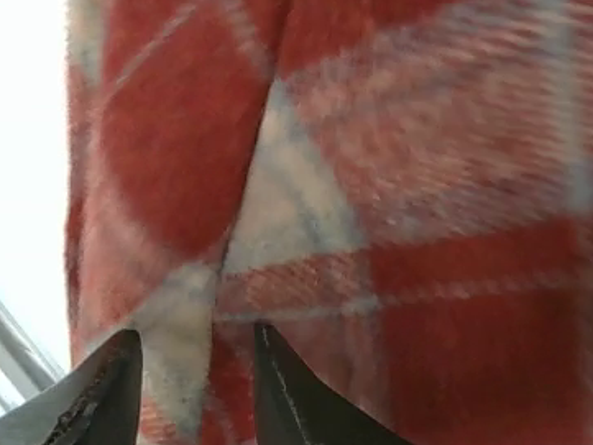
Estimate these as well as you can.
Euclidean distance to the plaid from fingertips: 2.7 inches
